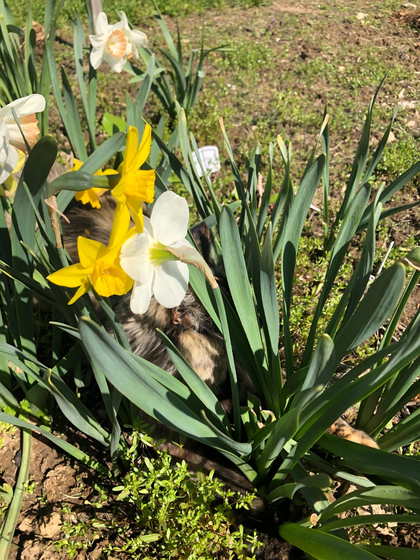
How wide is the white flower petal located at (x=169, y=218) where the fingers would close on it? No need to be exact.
Roughly 1in.

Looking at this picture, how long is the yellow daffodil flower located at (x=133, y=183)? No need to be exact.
Roughly 3in.

